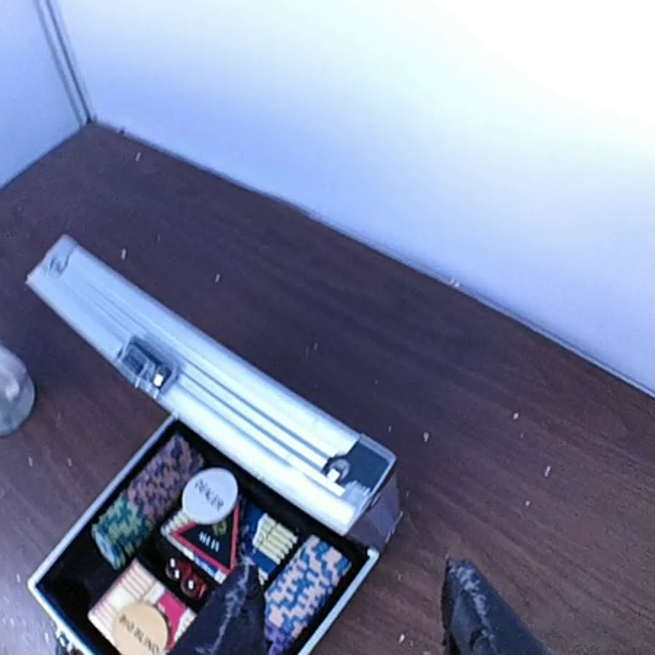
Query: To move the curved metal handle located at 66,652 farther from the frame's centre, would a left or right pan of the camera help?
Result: right
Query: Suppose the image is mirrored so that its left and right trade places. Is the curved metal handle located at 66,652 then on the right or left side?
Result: right
